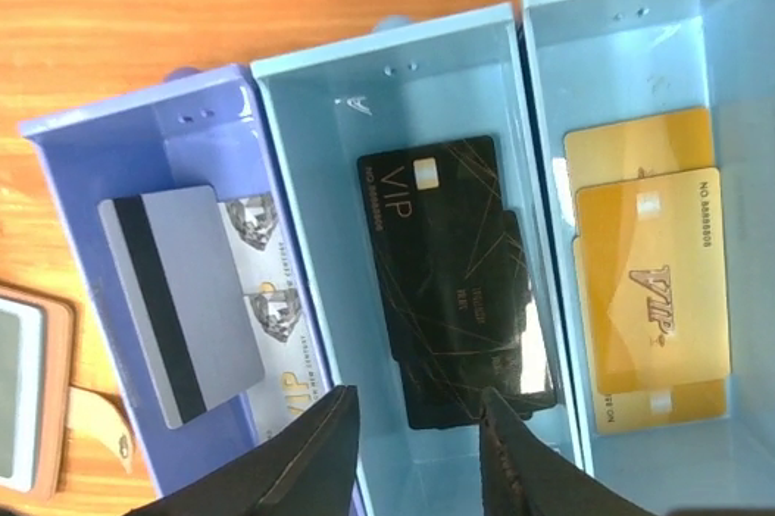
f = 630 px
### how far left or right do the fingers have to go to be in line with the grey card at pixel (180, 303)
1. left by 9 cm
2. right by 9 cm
1

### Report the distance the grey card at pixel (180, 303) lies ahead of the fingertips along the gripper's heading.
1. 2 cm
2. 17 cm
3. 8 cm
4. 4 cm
3

